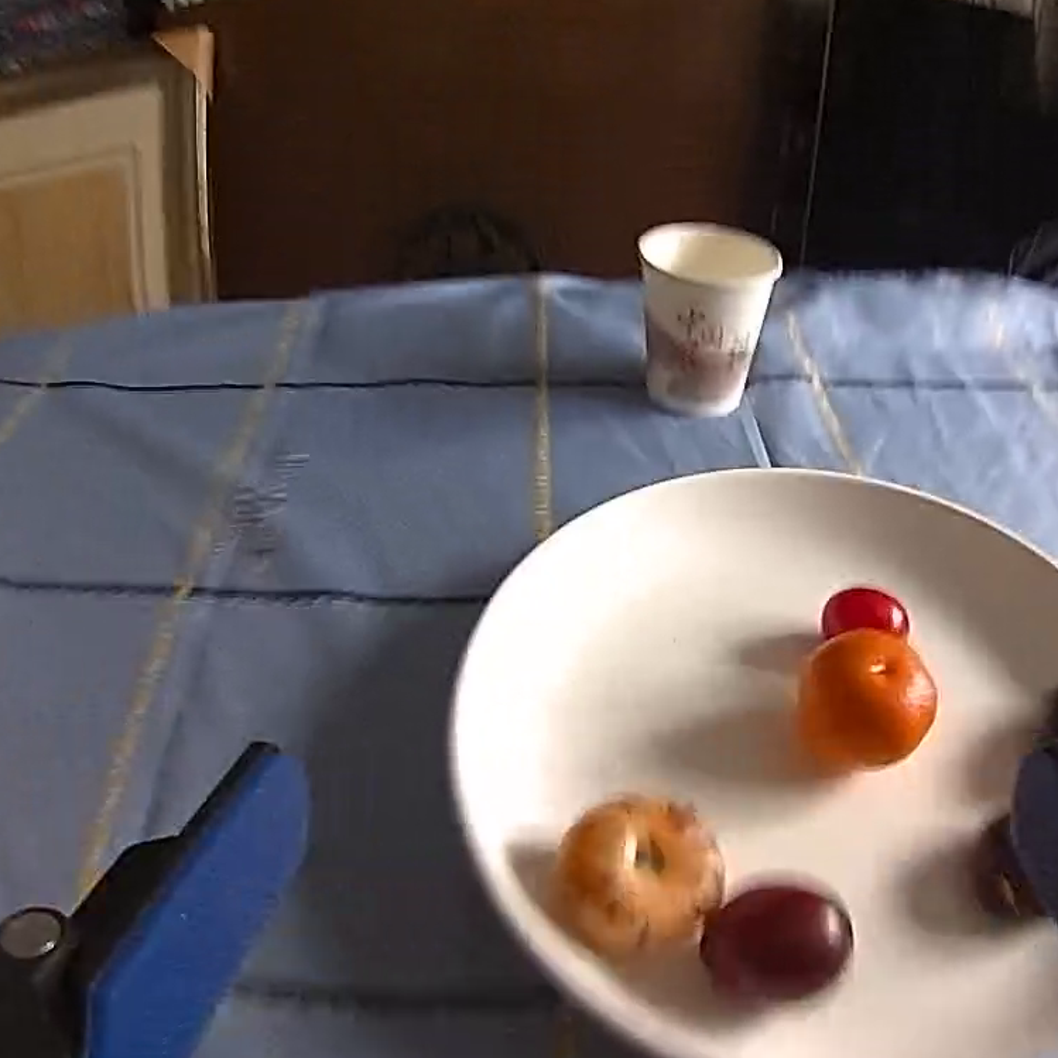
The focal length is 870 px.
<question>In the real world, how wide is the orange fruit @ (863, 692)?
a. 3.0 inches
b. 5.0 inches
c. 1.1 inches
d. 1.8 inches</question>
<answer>d</answer>
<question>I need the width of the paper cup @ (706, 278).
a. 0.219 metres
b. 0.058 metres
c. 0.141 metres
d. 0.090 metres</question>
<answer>b</answer>
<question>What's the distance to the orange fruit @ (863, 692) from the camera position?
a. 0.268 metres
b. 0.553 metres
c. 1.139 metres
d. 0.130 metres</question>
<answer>a</answer>
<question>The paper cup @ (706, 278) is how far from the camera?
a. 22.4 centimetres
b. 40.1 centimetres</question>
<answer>b</answer>
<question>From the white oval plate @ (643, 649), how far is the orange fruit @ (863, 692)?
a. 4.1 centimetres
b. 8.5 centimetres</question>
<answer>b</answer>
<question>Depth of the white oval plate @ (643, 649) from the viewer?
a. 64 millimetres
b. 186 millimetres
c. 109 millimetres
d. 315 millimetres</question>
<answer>d</answer>
